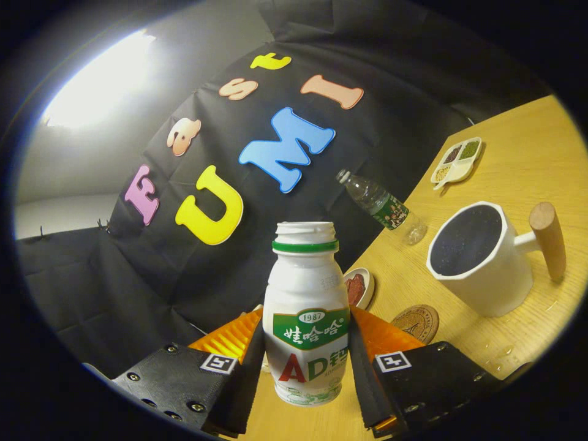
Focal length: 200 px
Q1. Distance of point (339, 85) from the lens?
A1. About 74.9 centimetres.

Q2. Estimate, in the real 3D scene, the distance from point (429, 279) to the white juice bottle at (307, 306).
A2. About 25.1 centimetres.

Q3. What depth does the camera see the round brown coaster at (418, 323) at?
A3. About 19.0 centimetres.

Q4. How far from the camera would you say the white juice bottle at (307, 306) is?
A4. About 9.4 centimetres.

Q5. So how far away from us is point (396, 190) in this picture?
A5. About 74.4 centimetres.

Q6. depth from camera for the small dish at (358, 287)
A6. About 38.6 centimetres.

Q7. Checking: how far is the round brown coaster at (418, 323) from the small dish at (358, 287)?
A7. About 19.8 centimetres.

